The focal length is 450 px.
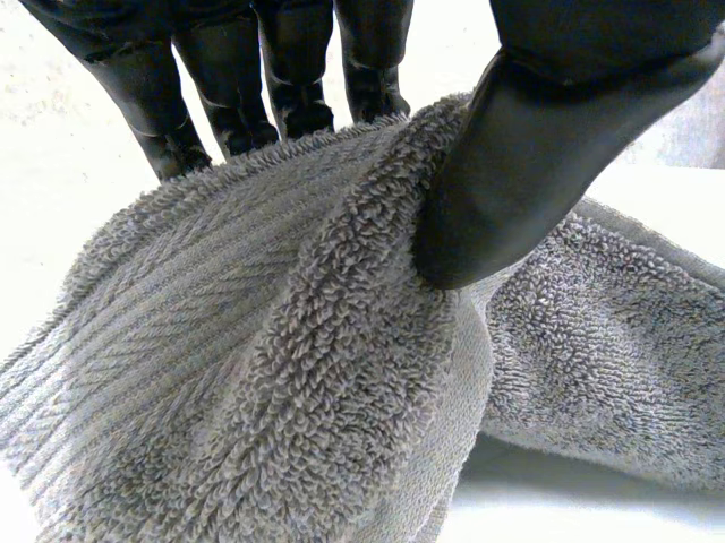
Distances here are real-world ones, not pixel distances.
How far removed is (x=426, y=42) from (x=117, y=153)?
500 mm

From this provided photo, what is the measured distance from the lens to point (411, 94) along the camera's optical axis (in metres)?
0.733

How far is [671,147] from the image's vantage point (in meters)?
1.012

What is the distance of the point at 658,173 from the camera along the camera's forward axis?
78.8 cm

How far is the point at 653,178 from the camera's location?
30.20 inches

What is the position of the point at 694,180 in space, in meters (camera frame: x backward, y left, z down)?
(-0.716, -0.539, -0.155)

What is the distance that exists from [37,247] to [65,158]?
0.402 ft

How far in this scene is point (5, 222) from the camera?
560 mm

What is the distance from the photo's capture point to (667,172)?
0.789 m

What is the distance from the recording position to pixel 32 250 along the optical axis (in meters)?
0.579

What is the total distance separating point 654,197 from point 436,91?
37.9 centimetres

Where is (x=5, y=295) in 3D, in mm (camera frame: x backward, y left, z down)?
(-581, 472, 27)

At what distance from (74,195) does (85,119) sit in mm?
99

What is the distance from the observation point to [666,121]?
97.6 centimetres

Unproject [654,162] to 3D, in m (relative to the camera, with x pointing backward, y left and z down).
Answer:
(-1.004, -0.662, -0.258)

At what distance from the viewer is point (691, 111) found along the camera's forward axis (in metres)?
0.995
